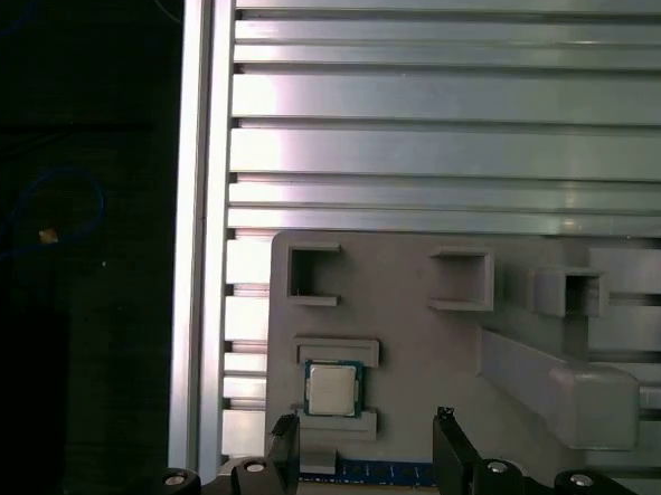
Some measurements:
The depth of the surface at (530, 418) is 11.6 inches.
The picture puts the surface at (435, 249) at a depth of 11.1 inches.
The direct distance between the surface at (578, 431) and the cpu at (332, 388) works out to 6.3 inches.
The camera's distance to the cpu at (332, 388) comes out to 11.3 inches.
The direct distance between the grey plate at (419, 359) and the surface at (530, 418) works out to 3.4 inches.
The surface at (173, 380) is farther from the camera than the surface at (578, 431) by 6.1 inches.
